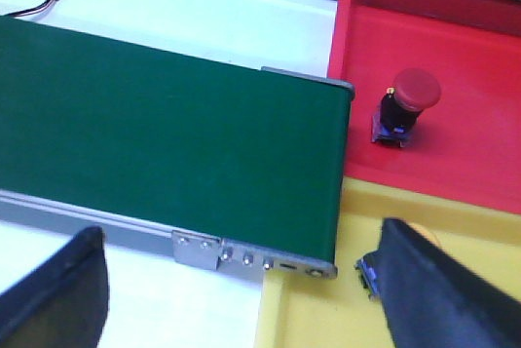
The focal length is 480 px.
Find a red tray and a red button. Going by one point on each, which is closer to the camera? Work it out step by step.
Red tray: pixel (481, 149), depth ≈ 44.9 cm
Red button: pixel (416, 86), depth ≈ 38.7 cm
Depths: 38.7 < 44.9
Answer: red button
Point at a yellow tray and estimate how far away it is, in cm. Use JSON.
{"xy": [323, 327], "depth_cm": 36.0}
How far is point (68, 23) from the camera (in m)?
0.494
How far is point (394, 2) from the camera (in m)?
0.523
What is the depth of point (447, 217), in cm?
39.3
